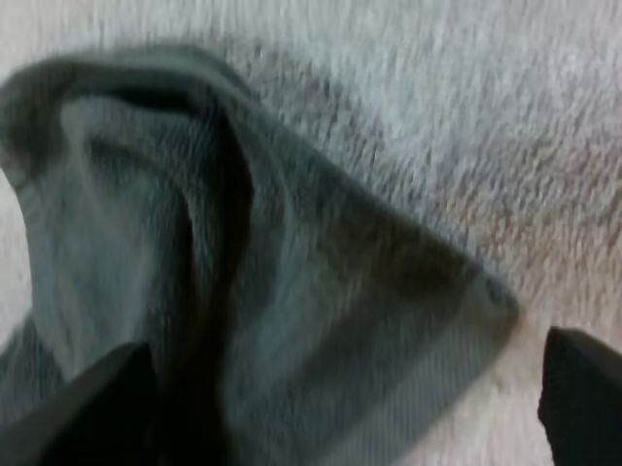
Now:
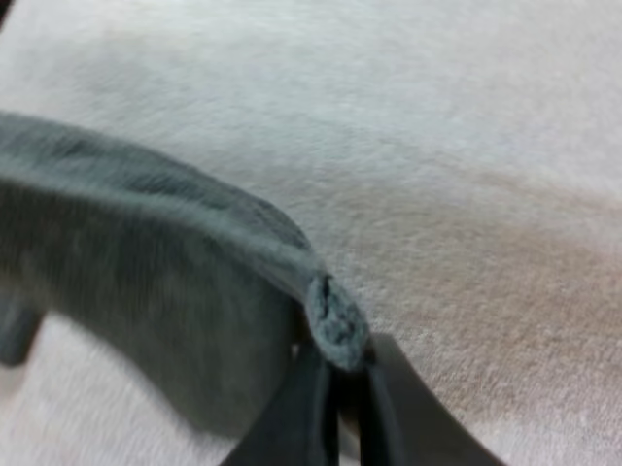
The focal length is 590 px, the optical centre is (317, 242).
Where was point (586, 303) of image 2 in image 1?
out of view
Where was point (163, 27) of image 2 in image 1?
out of view
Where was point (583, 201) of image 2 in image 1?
out of view
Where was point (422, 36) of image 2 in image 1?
out of view
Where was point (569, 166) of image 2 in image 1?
out of view
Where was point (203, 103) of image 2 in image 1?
out of view
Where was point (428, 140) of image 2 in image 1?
out of view
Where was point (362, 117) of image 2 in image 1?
out of view
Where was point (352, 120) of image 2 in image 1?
out of view
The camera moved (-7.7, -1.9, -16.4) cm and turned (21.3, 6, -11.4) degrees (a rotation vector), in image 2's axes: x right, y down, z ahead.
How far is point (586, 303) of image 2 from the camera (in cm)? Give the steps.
Same point in image 1: out of view, so can't triangulate
Depth ≈ 34.2 cm
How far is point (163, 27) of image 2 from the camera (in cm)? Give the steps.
Same point in image 1: out of view, so can't triangulate
Depth ≈ 55.9 cm
